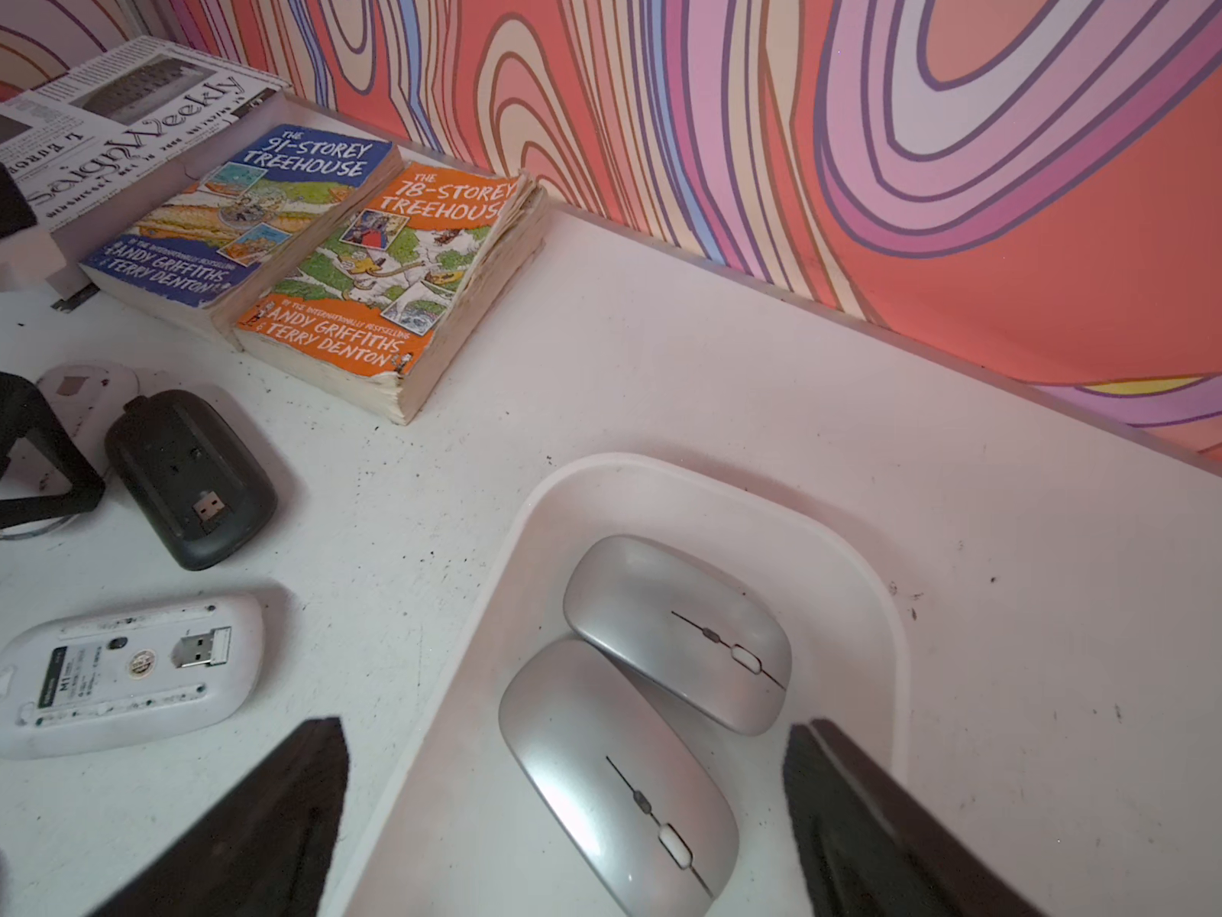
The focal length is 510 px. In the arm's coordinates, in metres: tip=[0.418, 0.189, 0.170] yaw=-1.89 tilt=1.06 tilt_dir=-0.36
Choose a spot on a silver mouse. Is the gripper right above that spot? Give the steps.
Silver mouse: pixel (644, 813)
Where the gripper would land: (556, 794)
Gap right in the image ≈ 0.034 m
Gap up in the image ≈ -0.006 m
Image right, in the arm's axes = (cos(yaw), sin(yaw)) = (cos(-1.89), sin(-1.89)) = (-0.314, -0.949)
Image up, in the arm's axes = (-sin(yaw), cos(yaw)) = (0.949, -0.314)
Move = gap right × image right + gap up × image up = 0.034 × (-0.314, -0.949) + (-0.006) × (0.949, -0.314) = (-0.016, -0.030) m
New position = tip + move = (0.418, 0.189) + (-0.016, -0.030) = (0.402, 0.159) m
Length of the move = √((-0.016)² + (-0.030)²) = 0.034 m
Lined up (within 0.02 m)? 0.034 ≥ 0.02, so no
